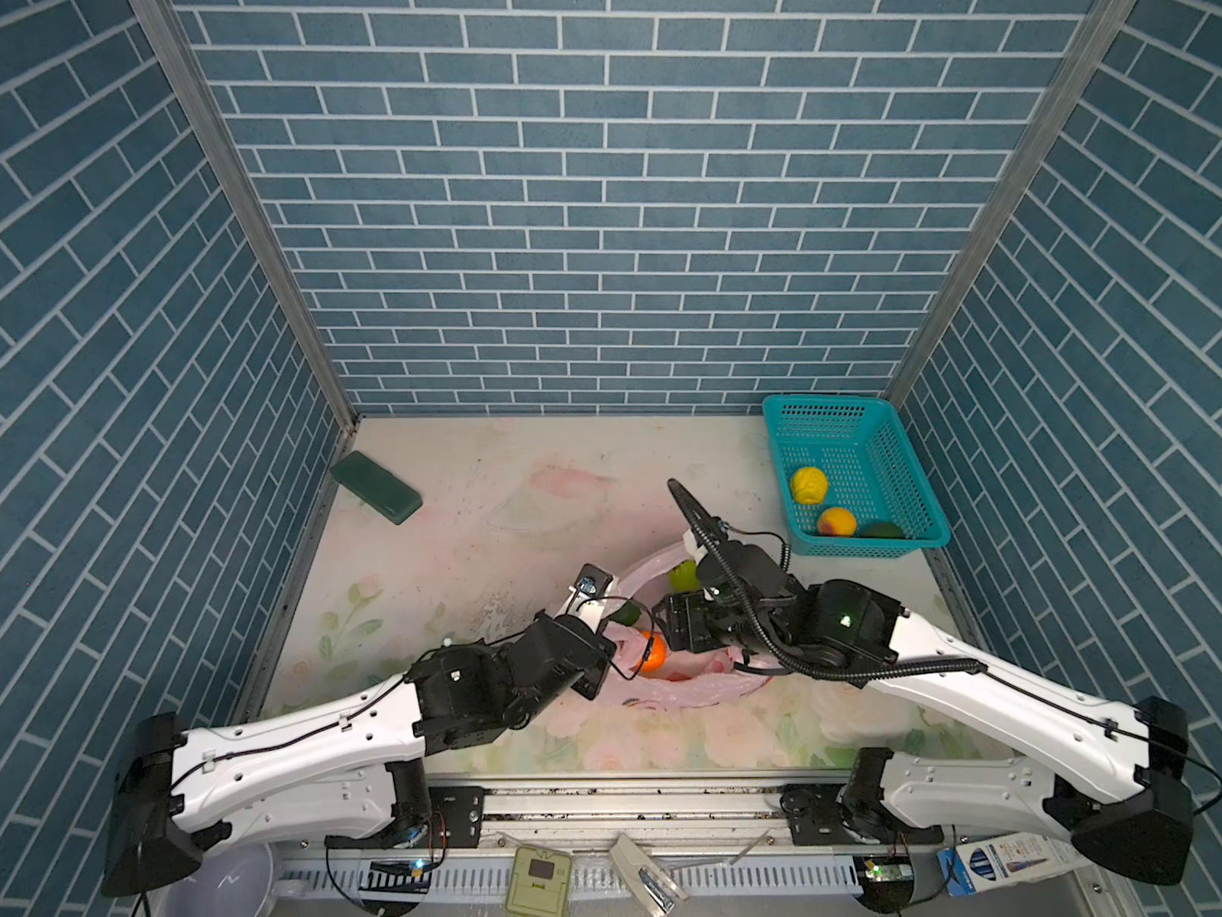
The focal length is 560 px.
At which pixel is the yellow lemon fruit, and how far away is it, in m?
(809, 484), 1.054 m
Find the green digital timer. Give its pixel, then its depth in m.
(541, 881), 0.691 m
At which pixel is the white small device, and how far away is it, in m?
(651, 885), 0.688 m
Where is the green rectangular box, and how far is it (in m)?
(393, 498), 1.101 m
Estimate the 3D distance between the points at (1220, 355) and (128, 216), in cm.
125.4
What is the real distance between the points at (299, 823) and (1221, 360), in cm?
106.5
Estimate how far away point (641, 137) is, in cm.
84.2
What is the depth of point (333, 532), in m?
1.076
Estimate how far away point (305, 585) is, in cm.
97.8
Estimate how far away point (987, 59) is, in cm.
77.0
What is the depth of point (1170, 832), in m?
0.384
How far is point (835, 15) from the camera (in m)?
0.729
